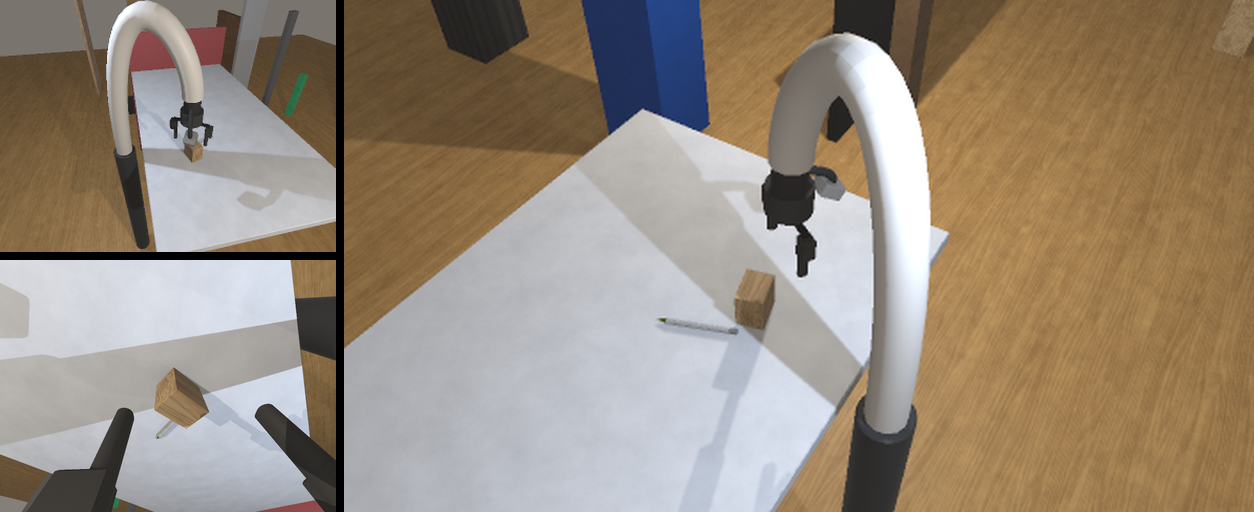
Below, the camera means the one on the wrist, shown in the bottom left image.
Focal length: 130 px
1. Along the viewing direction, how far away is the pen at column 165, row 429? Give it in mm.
287 mm.
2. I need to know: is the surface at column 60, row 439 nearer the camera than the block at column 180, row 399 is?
Nope.
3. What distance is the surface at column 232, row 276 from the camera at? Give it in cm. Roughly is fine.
15 cm.
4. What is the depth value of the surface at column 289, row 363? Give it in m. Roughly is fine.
0.21 m.
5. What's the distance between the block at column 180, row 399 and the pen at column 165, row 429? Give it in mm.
146 mm.
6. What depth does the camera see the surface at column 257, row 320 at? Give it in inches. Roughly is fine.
7 in.
